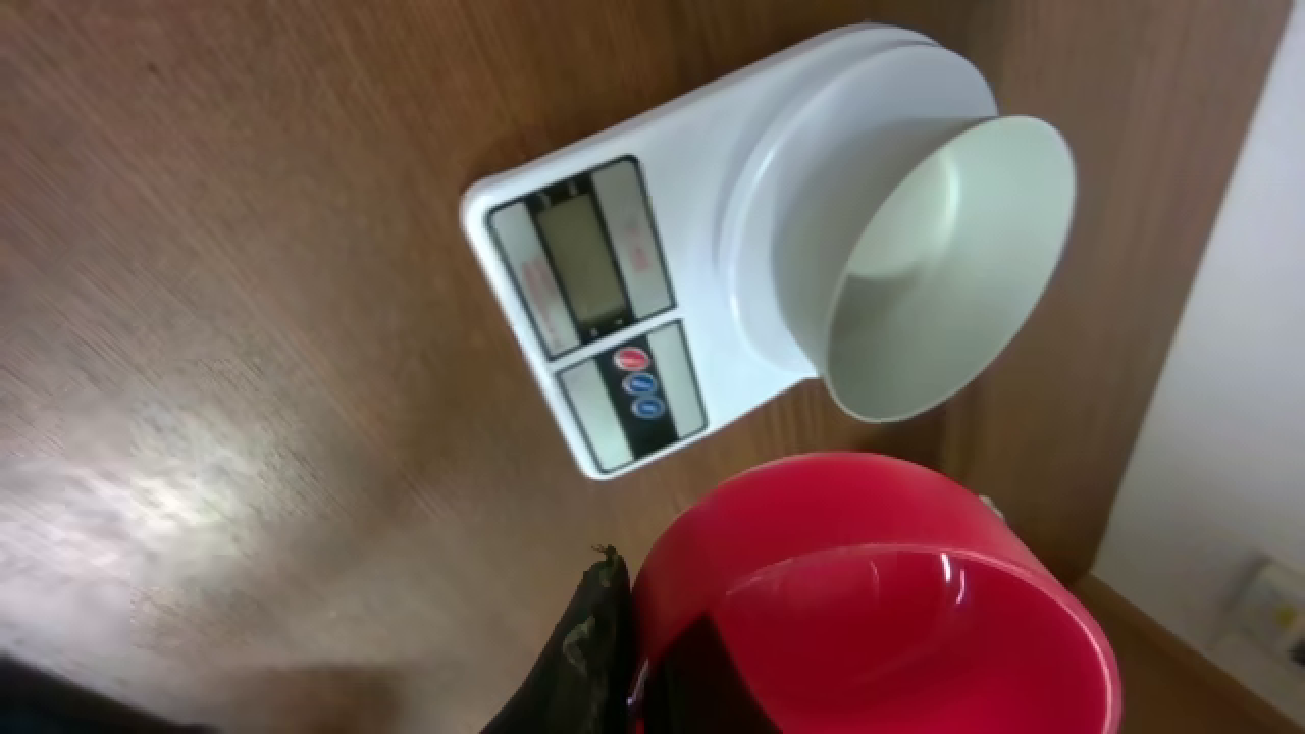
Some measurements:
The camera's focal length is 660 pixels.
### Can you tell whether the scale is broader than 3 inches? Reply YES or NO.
YES.

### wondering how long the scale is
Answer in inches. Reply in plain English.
My estimate is 8.1 inches.

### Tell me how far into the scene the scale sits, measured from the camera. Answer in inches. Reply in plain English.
I'd say 9.3 inches.

